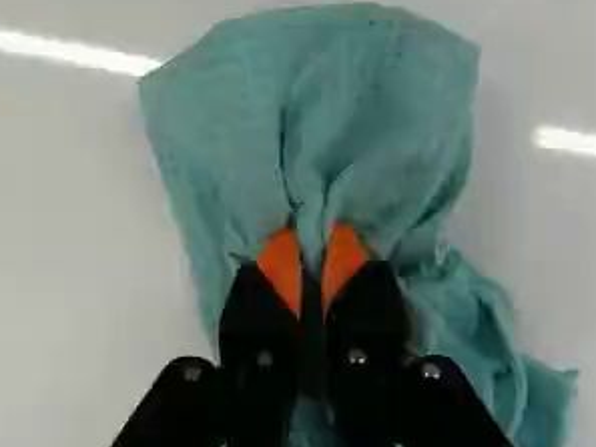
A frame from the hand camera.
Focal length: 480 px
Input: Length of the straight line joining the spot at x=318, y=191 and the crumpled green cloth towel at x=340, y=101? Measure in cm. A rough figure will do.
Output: The actual distance between the spot at x=318, y=191 and the crumpled green cloth towel at x=340, y=101 is close to 4 centimeters.
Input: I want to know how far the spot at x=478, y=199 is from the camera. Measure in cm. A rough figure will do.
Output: The scene depth at the spot at x=478, y=199 is 22 centimeters.
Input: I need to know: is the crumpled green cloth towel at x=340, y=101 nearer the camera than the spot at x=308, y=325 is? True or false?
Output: False.
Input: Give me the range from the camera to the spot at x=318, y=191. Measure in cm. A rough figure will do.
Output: The spot at x=318, y=191 sits 16 centimeters from the camera.
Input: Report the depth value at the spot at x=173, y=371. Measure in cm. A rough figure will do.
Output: The distance from the camera to the spot at x=173, y=371 is 13 centimeters.
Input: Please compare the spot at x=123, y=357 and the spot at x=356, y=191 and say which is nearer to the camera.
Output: Depth-wise, of the spot at x=123, y=357 and the spot at x=356, y=191, the nearer is the spot at x=356, y=191.
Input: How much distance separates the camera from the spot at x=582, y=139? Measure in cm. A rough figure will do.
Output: Relative to the camera, the spot at x=582, y=139 sits at a depth of 22 centimeters.
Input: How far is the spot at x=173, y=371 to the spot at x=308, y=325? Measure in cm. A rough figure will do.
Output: The straight-line distance between the spot at x=173, y=371 and the spot at x=308, y=325 is 4 centimeters.
